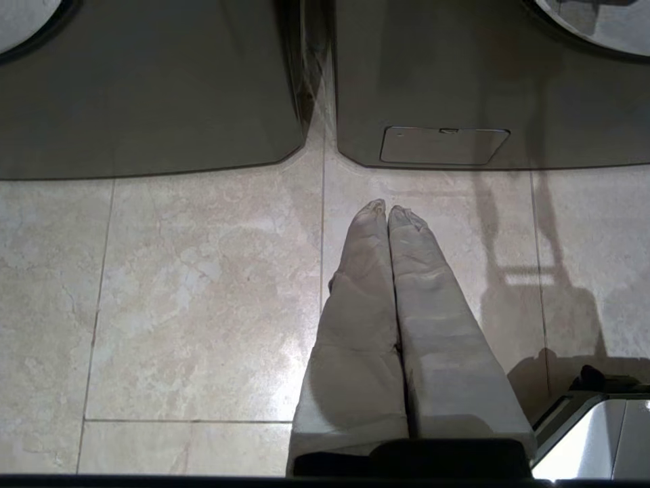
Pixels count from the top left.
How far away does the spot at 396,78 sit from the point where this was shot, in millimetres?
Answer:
roughly 472mm
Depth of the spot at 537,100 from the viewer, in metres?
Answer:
roughly 0.496m
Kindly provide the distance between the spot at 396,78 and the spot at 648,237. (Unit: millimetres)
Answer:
roughly 501mm
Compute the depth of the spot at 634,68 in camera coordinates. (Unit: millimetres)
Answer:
roughly 434mm
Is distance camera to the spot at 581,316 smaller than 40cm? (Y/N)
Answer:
N
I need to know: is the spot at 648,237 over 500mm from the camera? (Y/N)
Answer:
Y
